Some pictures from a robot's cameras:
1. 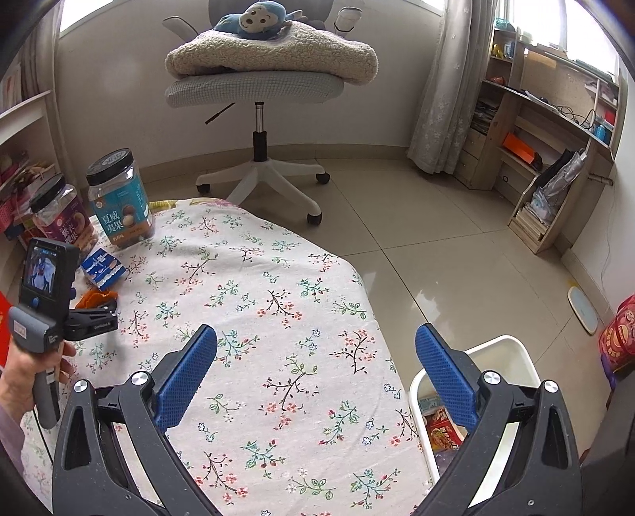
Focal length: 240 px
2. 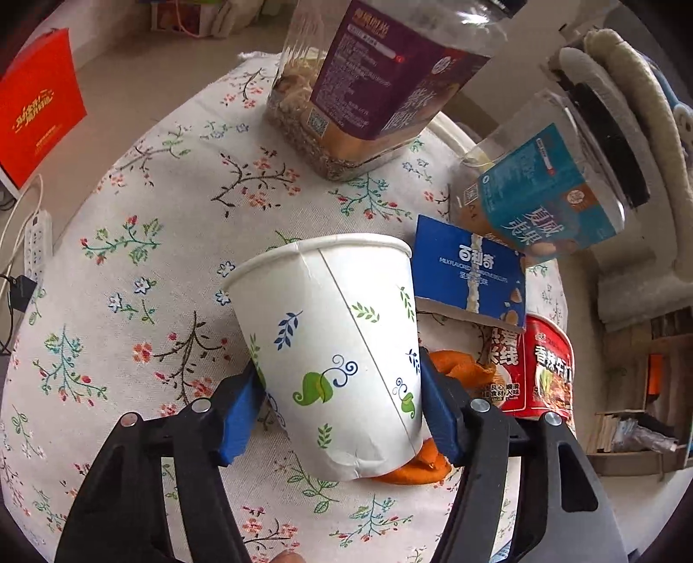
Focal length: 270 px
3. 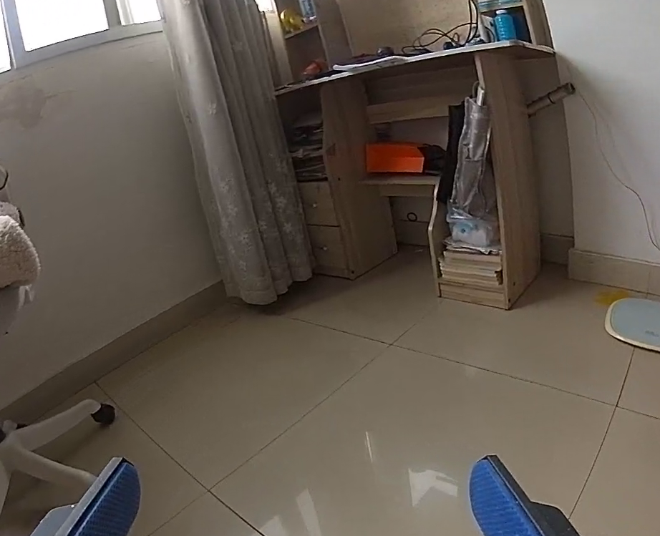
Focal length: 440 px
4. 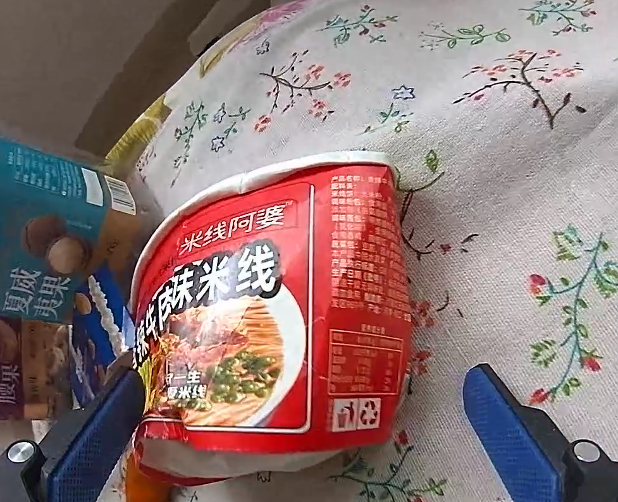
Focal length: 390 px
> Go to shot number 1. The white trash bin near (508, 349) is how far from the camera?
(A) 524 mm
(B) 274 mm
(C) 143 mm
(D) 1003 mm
B
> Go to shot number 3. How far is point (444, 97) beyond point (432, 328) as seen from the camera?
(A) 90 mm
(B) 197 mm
B
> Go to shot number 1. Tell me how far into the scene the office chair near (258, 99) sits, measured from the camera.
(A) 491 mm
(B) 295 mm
A
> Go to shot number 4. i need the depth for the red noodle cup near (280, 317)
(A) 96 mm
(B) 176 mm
A
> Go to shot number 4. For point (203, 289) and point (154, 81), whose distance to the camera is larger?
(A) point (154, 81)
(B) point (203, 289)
A
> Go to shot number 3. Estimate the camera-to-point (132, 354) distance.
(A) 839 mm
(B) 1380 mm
B
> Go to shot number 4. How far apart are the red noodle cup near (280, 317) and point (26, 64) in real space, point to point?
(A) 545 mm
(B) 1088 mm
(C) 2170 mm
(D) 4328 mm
B
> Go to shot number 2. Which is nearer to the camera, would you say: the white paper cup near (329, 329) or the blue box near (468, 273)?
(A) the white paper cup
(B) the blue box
A
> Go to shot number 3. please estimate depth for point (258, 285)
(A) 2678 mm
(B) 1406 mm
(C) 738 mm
B
